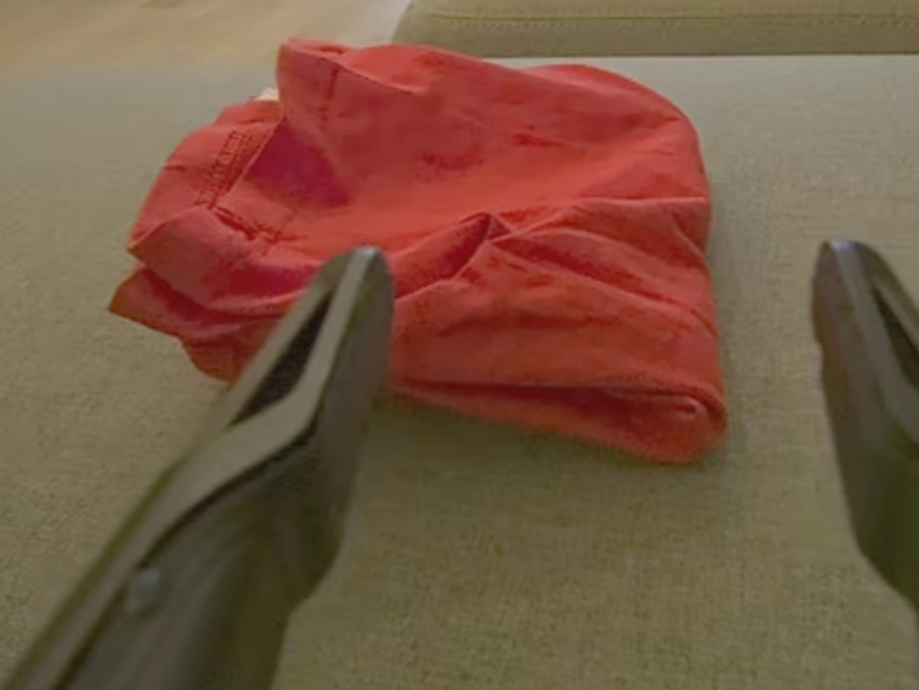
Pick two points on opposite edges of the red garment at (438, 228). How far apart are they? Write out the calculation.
Physical size ≈ 15.5 cm
Endpoints: (161, 178), (707, 278)
Size in pixels = √((707 − 161)² + (278 − 178)²) = 555 px
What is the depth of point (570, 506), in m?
0.268
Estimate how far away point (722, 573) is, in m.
0.246
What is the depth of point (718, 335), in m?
0.314
